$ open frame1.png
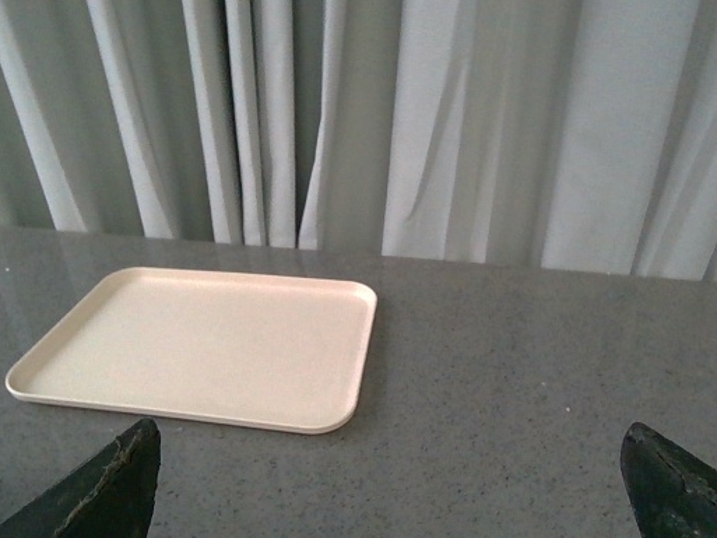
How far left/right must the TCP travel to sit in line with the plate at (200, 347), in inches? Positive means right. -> -5.8
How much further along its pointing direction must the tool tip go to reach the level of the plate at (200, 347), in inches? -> 14.3
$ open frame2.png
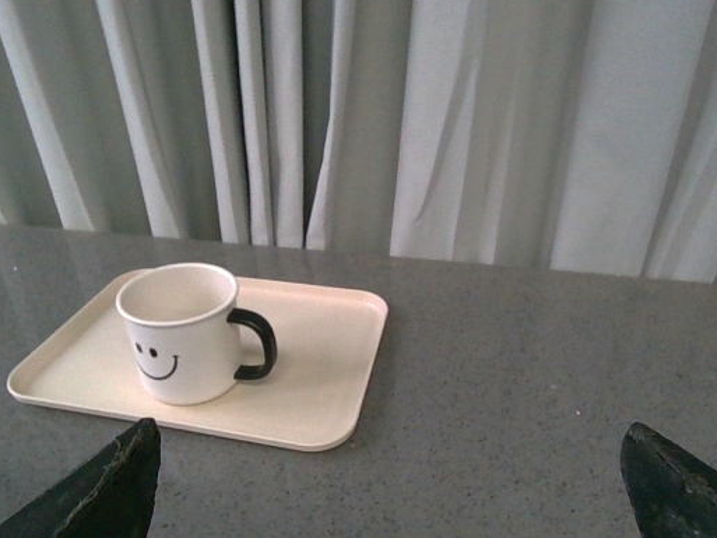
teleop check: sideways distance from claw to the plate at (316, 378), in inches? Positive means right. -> -1.3
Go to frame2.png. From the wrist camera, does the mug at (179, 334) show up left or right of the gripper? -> left
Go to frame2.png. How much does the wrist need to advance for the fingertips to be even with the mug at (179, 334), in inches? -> 10.4
